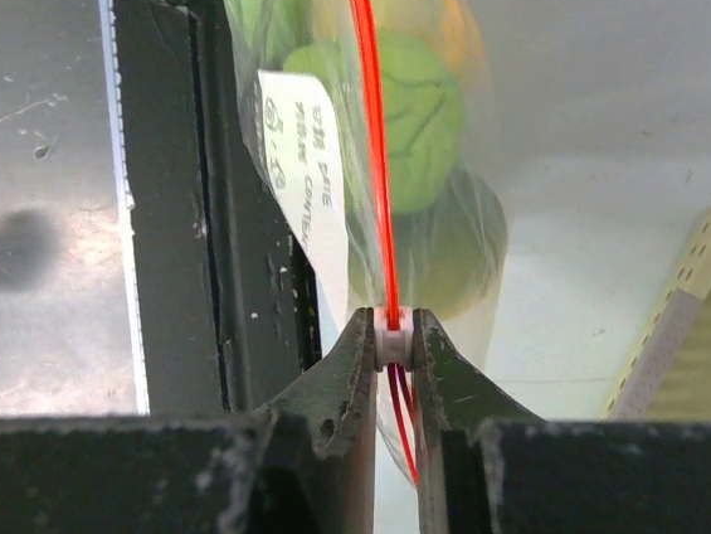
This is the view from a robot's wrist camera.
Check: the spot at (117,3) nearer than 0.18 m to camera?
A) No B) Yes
A) No
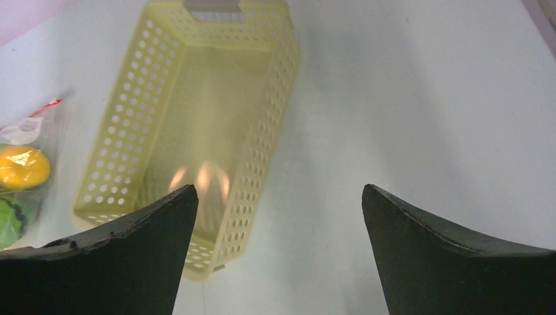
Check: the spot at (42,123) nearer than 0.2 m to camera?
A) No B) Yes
A) No
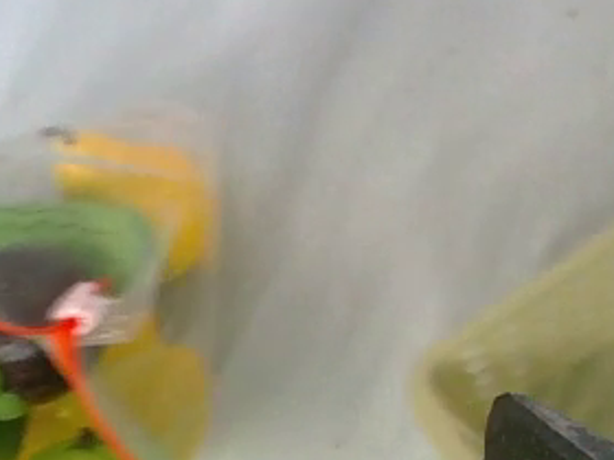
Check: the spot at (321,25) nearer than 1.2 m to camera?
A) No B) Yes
B) Yes
